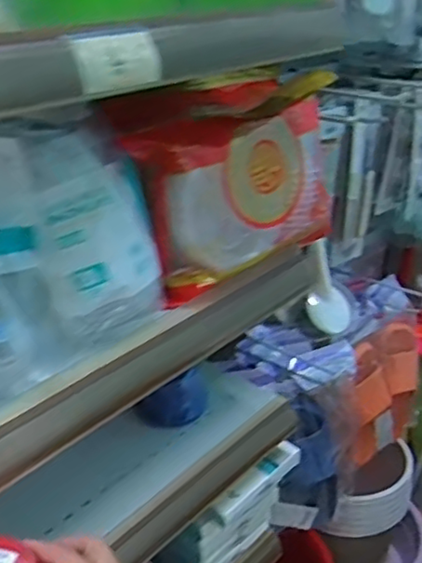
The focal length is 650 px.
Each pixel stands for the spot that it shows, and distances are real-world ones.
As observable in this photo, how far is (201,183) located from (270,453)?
0.401 meters

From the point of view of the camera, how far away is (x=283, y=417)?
79.3 centimetres

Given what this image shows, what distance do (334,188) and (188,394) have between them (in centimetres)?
37.7

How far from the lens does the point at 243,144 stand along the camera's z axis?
0.571 m

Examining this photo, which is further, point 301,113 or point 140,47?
point 301,113

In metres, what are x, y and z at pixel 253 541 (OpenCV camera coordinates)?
(0.059, 0.366, 0.896)

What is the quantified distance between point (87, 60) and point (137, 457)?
0.438m

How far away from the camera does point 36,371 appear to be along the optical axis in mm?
478

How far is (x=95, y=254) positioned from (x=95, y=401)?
0.853ft

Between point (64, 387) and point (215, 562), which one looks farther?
point (215, 562)

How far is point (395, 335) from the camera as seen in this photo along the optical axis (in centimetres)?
121.2

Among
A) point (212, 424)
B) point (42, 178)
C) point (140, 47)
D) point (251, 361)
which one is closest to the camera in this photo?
point (140, 47)

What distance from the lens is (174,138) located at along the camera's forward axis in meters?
0.527

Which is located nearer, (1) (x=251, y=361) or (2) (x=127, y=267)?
(2) (x=127, y=267)

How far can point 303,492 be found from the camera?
105.7 centimetres

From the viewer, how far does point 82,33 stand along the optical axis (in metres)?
0.383

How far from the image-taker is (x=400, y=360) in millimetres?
1245

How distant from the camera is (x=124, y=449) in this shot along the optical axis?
68.6 centimetres

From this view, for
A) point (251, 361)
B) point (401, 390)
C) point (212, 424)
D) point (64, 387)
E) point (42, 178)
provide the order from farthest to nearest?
point (401, 390)
point (251, 361)
point (212, 424)
point (64, 387)
point (42, 178)

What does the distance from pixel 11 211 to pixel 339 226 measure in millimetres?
640

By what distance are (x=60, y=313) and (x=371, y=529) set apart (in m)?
1.133

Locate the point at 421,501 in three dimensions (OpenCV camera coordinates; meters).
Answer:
(0.638, 0.665, 1.903)

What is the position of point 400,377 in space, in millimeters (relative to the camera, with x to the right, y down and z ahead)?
(375, 190, 1262)
